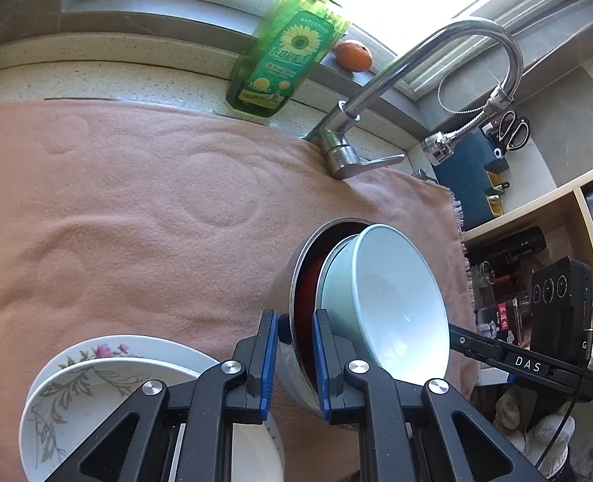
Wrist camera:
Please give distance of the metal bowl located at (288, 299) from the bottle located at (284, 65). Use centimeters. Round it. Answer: 29
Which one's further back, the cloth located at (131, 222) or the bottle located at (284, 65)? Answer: bottle
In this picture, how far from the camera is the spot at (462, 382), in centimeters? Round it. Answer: 38
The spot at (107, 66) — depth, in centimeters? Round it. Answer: 24
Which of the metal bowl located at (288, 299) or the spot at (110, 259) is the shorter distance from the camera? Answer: metal bowl located at (288, 299)
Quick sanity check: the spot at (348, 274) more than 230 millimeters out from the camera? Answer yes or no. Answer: No.
